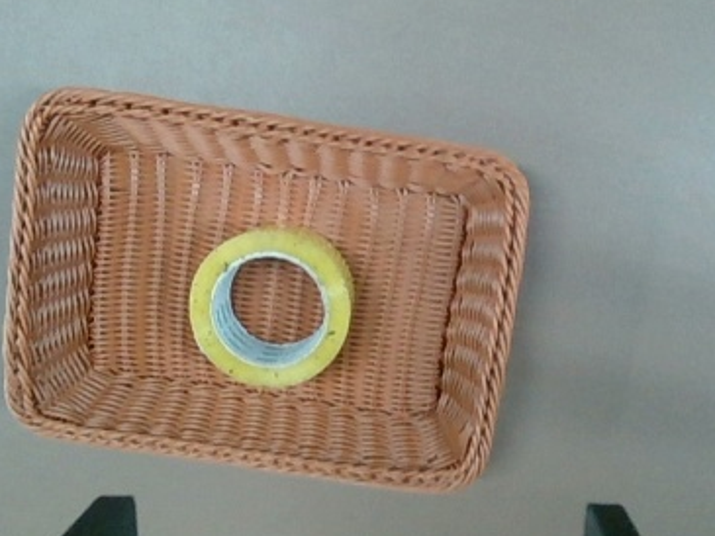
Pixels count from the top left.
The distance from the camera to the spot at (112, 284) is 59.3 centimeters.
The range from the camera to the tape at (204, 313) is 54.0 centimeters.
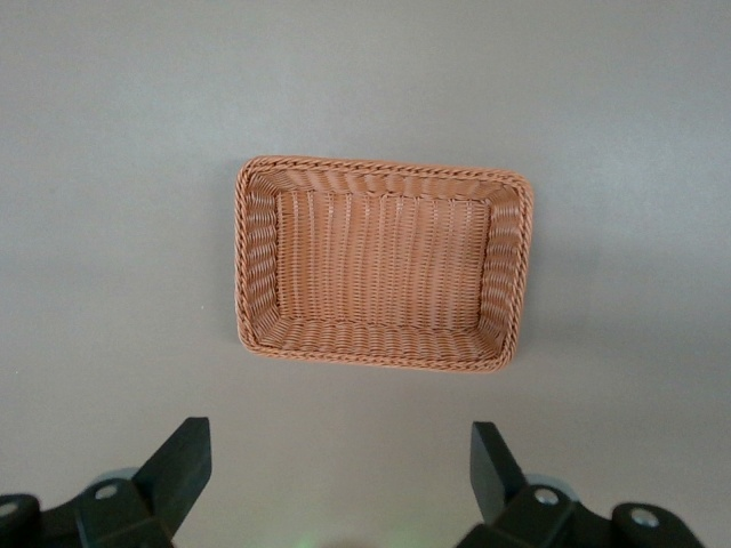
The distance from the camera to the brown basket at (383, 170) is 50.8 centimeters.
The range from the camera to the spot at (579, 23) is 52.2 centimeters.
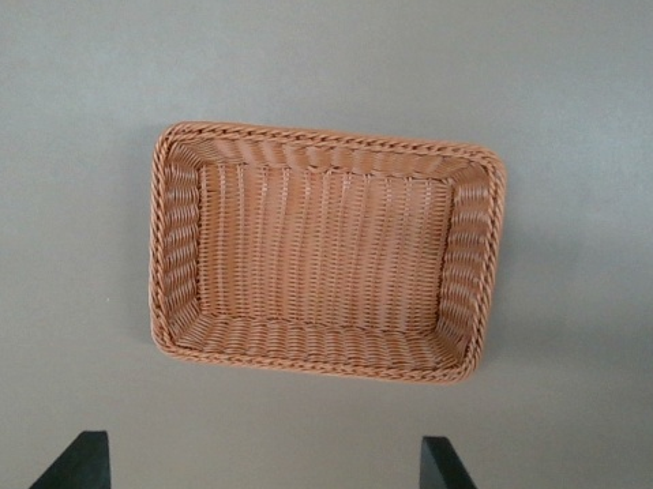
The distance from the camera to the wicker basket at (172, 247) is 54.5 centimeters.
The range from the camera to the spot at (381, 395) is 62.0 centimeters.
